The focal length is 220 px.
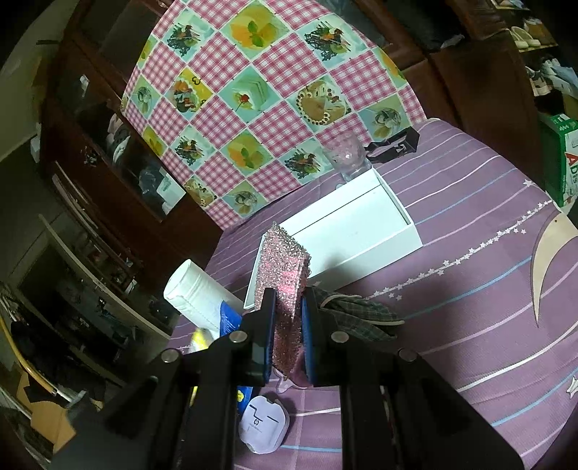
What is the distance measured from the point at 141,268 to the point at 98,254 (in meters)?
1.367

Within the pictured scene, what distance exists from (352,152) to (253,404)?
0.442 metres

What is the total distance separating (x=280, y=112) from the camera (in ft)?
1.570

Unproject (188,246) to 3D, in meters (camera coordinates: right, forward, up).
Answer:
(-0.454, 0.966, -0.038)

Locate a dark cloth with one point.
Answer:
[354, 315]

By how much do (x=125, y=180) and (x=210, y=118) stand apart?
594 mm

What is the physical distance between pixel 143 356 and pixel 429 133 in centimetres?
313.2

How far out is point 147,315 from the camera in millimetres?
1968

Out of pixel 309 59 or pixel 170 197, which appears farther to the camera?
pixel 170 197

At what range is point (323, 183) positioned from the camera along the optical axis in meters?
0.569

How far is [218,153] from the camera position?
596 millimetres

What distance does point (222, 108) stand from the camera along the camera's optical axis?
483 mm

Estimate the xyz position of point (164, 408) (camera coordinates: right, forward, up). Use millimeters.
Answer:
(-35, 42, -48)

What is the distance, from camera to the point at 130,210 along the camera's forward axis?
888mm

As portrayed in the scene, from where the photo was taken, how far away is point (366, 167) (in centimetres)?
42.7

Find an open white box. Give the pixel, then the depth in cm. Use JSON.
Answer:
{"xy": [358, 231], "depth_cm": 33.8}

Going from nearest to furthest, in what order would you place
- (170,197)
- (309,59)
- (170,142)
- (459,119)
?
(309,59), (459,119), (170,142), (170,197)

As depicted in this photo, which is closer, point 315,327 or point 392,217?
point 315,327

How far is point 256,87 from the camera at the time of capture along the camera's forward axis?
432mm

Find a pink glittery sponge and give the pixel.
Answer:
[285, 268]

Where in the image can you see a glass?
(347, 156)
